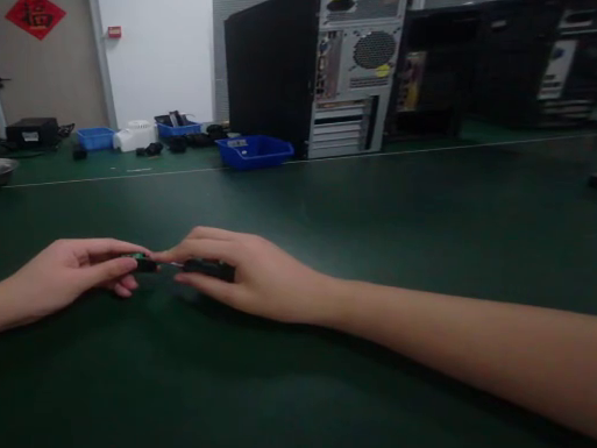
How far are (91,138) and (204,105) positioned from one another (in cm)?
270.5

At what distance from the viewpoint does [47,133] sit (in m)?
0.88

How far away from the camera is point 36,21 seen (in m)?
2.17

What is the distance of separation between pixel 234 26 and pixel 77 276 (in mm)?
947

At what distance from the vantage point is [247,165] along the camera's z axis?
74.6 centimetres

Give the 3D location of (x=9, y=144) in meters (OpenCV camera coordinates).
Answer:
(-0.795, -0.283, 0.817)

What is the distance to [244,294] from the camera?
301 mm

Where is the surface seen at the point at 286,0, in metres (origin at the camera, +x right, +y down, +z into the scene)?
(0.002, -0.573, 0.679)

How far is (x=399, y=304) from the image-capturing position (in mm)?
302

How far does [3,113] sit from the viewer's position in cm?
265.7

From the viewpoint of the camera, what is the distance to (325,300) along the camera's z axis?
12.04 inches

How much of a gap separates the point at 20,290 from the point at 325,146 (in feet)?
2.35

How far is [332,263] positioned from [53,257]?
68.9 cm

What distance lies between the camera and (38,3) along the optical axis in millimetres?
2065

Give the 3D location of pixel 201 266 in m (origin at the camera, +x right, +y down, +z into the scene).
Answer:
(-0.080, 0.053, 0.329)

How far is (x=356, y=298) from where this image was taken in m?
0.30

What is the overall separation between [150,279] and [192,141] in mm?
687
